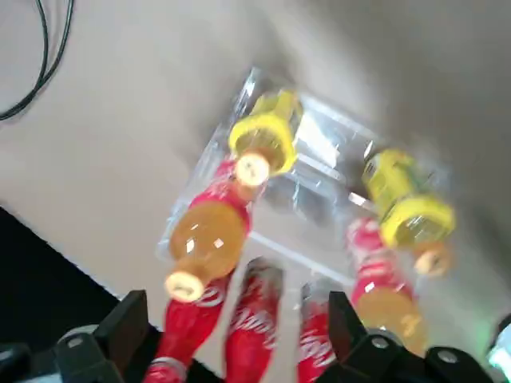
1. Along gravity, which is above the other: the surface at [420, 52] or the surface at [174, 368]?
surface at [174, 368]
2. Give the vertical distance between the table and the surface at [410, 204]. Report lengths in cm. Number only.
16.5
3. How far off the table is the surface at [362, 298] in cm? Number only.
21.4
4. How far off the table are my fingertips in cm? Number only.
34.6
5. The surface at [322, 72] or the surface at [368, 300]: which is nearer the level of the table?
surface at [322, 72]
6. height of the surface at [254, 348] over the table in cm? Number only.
27.5
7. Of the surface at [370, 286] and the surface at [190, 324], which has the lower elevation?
surface at [370, 286]
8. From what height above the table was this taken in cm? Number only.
45.6
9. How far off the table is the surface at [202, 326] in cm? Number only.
27.2
